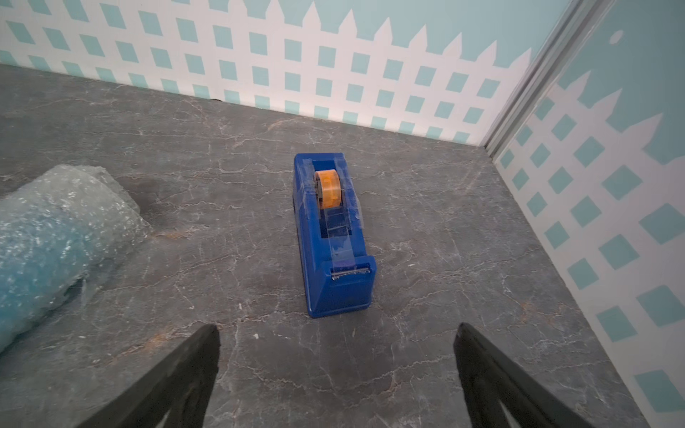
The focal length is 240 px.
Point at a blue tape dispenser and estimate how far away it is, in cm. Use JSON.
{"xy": [333, 237], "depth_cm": 21.7}
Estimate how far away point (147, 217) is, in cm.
26.7
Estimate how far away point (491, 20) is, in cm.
37.8
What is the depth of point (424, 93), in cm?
46.1
